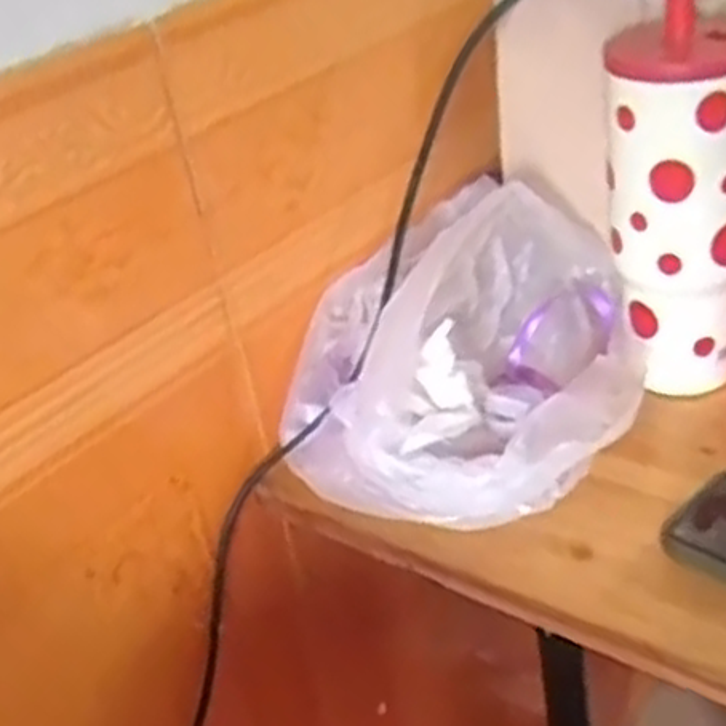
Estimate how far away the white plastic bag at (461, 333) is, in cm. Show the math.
Edge pixels: (288, 394), (643, 394)
Actual size ≈ 21.8 cm
Size in the image = 643 − 288 = 355 px
Focal length ≈ 1110 px
Depth = focal length × actual size / size in the image = 1110 × 21.8 / 355 = 68.2 cm
